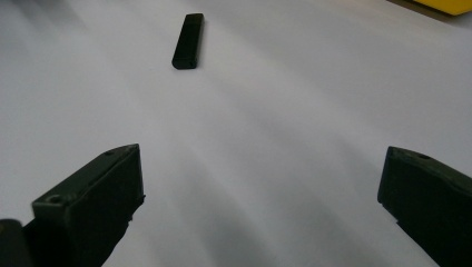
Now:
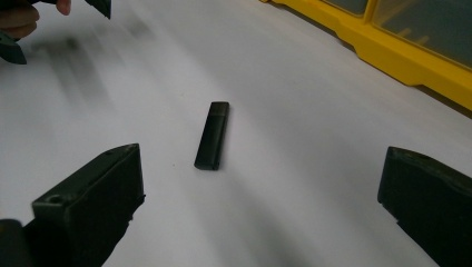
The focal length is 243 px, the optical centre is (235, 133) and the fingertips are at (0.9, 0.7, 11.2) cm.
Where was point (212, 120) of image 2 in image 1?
[188, 27]
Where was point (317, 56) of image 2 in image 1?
out of view
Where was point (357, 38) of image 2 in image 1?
out of view
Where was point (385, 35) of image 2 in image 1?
out of view
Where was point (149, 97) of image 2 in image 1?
[123, 18]
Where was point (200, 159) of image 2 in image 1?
[178, 55]
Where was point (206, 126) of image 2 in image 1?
[182, 32]
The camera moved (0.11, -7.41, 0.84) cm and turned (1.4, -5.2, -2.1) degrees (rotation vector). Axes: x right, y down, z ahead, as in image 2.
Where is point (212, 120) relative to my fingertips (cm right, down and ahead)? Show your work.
Match in image 1: (188, 27)
Lens distortion: small
With the camera's turn undone = (188, 27) rotated by (-1.4, 5.2, 2.1) degrees = (215, 34)
Disparity in y = 34 - 120 = -86 px
Pixels from centre = 34 - 133 = -99 px
Depth = (focal length * move down - pixels from centre * move ahead) / disparity = (243 * (-7.41) - (-99) * 0.84) / (-86) = (-1800.63 - (-83.16)) / (-86) = -1717.47 / (-86) = 20.0 cm
Right of the camera = (x - centre x) * depth / focal length = (212 - 235) * 20.0 / 243 = -1.9 cm
Down from the camera = (y - centre y) * depth / focal length = (120 - 133) * 20.0 / 243 = -1.1 cm
From the fingertips = (right, down, depth) - fingertips = (-1.9, -1.1, 20.0) - (0.9, 0.7, 11.2) = (-2.8, -1.8, 8.8) cm
Would the fingertips close on that exact spot? no
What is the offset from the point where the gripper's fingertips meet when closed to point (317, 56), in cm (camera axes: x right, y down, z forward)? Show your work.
Match in image 1: out of view, so can't triangulate
Depth: about 23.1 cm
Right of the camera = (x - centre x) * depth / focal length = (317 - 235) * 23.1 / 243 = 7.8 cm
Down from the camera = (y - centre y) * depth / focal length = (56 - 133) * 23.1 / 243 = -7.3 cm
From the fingertips = (right, down, depth) - fingertips = (7.8, -7.3, 23.1) - (0.9, 0.7, 11.2) = (6.9, -8.0, 11.9) cm
Would the fingertips close on that exact spot? no
